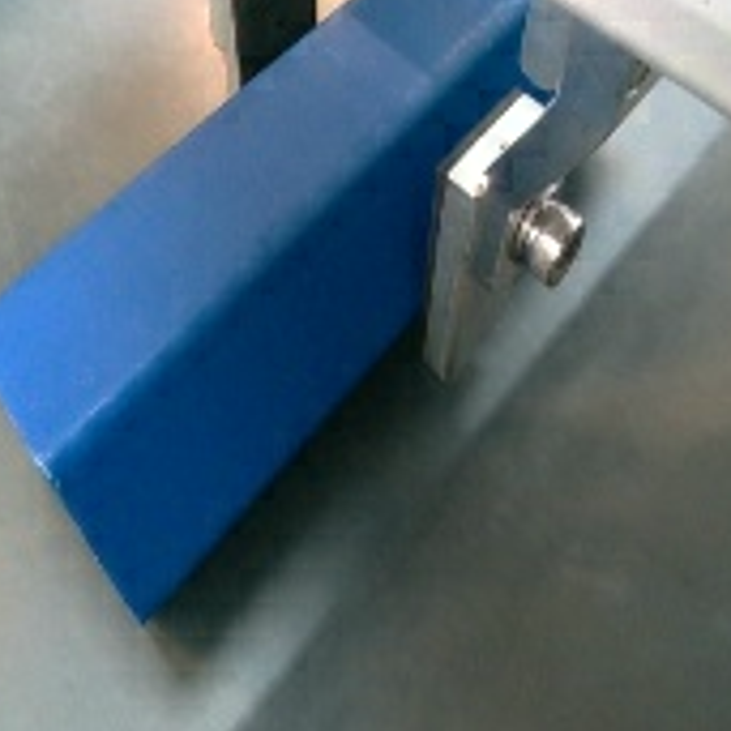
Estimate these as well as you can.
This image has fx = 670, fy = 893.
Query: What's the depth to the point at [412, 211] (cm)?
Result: 13.1 centimeters
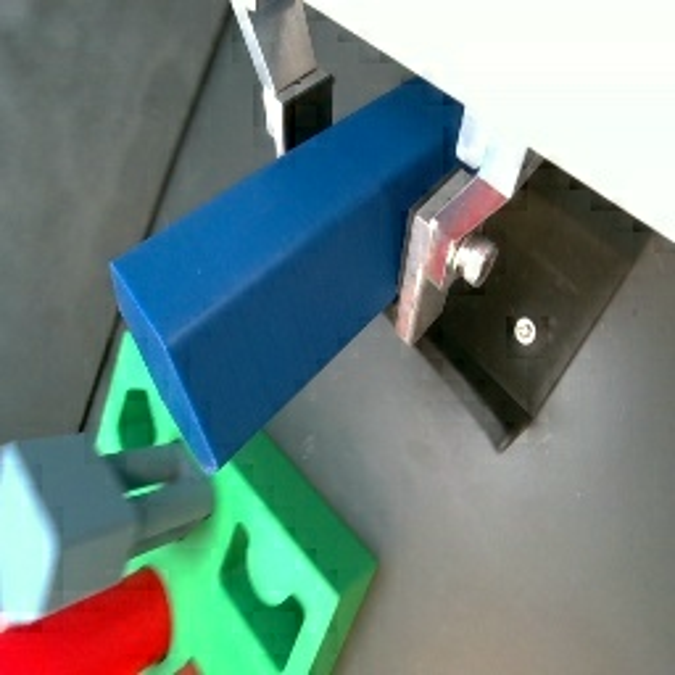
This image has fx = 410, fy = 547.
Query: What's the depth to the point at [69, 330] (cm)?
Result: 41.1 centimeters
